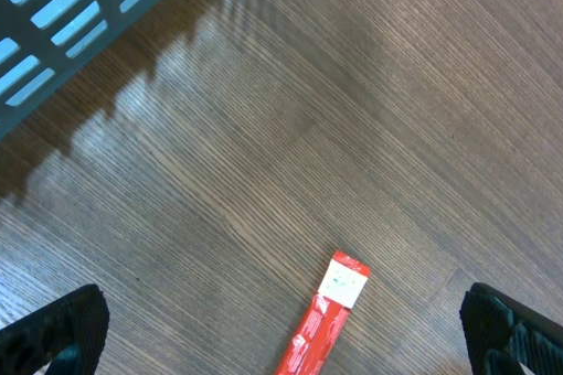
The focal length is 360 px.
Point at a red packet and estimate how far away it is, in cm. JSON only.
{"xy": [346, 277], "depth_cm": 25.9}
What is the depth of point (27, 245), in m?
0.221
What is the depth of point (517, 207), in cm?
30.1
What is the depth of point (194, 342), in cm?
24.0
